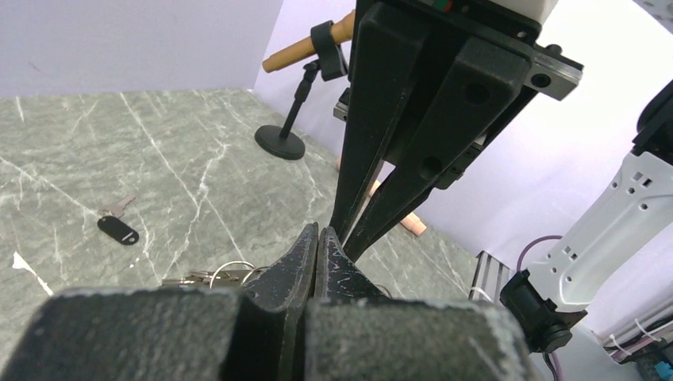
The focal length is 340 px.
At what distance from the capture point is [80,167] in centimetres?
44.0

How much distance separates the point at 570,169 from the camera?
642mm

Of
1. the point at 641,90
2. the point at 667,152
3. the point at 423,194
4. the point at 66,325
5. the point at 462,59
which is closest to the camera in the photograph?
the point at 66,325

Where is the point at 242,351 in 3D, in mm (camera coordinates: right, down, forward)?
(-10, 18, 38)

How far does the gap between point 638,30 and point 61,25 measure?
0.879 meters

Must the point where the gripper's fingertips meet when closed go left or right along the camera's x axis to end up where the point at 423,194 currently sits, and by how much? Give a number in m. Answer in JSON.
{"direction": "right", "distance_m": 0.053}

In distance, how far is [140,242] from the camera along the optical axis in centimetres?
39.4

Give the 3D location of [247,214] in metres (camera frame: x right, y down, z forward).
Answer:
(-0.132, 0.033, 0.514)

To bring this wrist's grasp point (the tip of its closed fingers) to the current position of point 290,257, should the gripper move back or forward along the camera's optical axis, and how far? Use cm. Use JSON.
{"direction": "back", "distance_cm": 4.6}

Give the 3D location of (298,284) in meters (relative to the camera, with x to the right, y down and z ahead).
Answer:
(-0.009, 0.022, 0.084)

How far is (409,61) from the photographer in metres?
0.109

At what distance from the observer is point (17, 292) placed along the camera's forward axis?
0.300 meters

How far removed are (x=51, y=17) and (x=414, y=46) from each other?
0.591 meters

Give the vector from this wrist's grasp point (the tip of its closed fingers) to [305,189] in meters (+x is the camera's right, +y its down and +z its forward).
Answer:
(-0.049, -0.024, 0.491)

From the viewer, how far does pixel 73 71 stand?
53.3 cm

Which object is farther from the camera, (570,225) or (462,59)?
(570,225)

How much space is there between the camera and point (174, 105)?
2.172 ft

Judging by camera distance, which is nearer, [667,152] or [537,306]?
[667,152]

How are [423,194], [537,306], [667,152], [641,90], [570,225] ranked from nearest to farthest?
[423,194]
[667,152]
[537,306]
[641,90]
[570,225]

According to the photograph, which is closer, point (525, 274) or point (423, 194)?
point (423, 194)

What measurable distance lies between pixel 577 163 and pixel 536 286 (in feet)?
1.103

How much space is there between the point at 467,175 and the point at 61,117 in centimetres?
72.8

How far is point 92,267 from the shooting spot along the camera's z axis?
34.6cm

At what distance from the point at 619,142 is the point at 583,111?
8.1 centimetres

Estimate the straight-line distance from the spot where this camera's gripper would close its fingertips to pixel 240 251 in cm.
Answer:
33.2

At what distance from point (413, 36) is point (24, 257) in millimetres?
406

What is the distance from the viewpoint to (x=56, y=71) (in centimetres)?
51.7
